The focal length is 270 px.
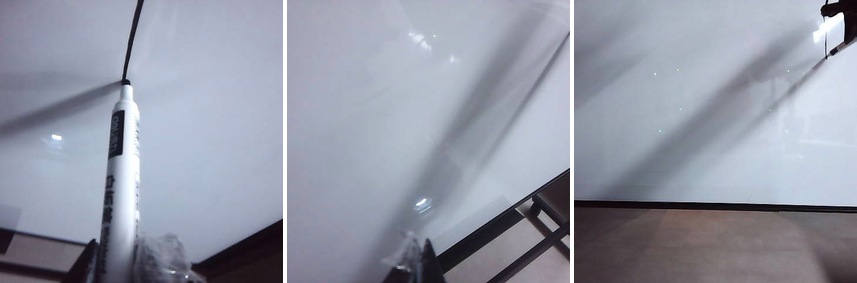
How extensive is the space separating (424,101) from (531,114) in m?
0.214

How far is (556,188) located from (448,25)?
1147mm

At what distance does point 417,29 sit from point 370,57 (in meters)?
0.054

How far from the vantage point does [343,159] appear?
309mm

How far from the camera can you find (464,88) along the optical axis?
0.339 metres

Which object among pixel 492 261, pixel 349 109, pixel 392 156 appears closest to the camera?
pixel 349 109

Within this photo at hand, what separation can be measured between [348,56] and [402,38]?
0.056 meters

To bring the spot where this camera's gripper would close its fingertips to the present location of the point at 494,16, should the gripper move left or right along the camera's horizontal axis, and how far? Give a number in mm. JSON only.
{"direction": "right", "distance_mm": 79}

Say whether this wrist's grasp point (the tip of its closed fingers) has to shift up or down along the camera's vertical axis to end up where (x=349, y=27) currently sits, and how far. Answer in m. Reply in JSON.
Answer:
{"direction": "up", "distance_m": 0.135}

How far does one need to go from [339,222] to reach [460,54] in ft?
0.876

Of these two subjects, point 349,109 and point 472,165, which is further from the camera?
point 472,165

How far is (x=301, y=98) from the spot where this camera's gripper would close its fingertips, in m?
0.203

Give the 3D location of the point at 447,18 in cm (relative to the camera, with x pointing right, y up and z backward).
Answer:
(2.0, 12.7, -27.6)

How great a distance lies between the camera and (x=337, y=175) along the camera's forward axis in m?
0.317

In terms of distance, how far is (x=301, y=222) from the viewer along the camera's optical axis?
0.333 m

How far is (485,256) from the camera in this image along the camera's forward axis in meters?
1.198

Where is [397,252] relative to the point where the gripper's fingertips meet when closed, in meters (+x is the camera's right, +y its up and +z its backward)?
(-0.050, -0.156, -0.377)

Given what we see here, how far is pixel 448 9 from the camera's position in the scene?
272mm

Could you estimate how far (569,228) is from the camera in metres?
0.968

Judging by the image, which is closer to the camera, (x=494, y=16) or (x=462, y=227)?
(x=494, y=16)

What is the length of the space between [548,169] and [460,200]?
0.766ft

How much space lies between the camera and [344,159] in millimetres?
310

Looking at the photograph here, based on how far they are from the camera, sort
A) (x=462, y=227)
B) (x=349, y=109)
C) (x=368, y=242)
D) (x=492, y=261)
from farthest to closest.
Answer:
(x=492, y=261) → (x=462, y=227) → (x=368, y=242) → (x=349, y=109)

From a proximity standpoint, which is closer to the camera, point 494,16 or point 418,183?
point 494,16

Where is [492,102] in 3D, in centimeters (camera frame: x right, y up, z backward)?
(9.2, 5.5, -37.9)

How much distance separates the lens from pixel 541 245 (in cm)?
93.6

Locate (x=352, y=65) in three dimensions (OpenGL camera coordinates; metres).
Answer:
(-0.070, 0.070, -0.254)
